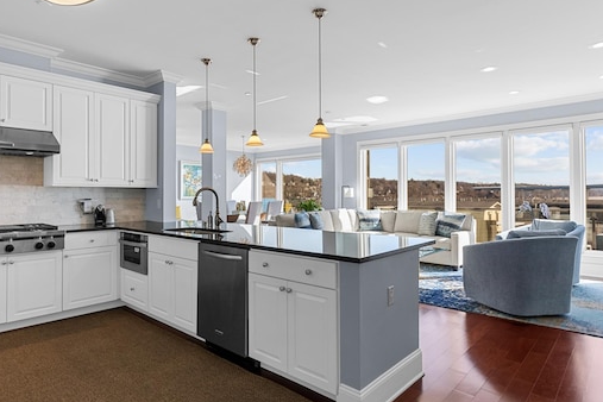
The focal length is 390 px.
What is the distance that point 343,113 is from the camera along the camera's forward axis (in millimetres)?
7222

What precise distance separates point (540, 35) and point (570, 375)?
2974 millimetres

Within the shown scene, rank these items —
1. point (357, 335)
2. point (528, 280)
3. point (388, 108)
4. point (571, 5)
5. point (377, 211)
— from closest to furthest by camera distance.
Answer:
point (357, 335) < point (571, 5) < point (528, 280) < point (388, 108) < point (377, 211)

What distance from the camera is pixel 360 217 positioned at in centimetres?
815

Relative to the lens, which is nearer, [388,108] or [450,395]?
[450,395]

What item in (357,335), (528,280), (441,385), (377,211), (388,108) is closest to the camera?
(357,335)

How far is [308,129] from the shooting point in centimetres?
879

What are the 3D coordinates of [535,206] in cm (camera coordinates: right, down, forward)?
(386, 9, 686)

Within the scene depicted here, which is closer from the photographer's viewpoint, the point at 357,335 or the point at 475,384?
the point at 357,335

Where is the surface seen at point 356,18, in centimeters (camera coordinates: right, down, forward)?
(46, -155, 339)

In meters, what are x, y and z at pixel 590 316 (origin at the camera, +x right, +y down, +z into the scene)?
(2.79, 1.13, 4.05)

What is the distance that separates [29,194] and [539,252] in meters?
5.15

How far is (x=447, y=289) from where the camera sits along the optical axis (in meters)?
5.09

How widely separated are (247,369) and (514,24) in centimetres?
366

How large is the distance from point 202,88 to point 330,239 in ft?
11.6

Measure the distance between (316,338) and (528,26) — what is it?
3359mm

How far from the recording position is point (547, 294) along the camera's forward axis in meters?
4.00

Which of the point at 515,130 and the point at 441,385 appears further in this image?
the point at 515,130

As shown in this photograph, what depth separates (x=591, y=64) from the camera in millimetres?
4833

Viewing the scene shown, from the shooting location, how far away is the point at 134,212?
4829 millimetres

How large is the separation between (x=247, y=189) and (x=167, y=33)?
9310 mm

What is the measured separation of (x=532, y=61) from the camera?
462 centimetres

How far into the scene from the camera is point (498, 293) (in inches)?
165
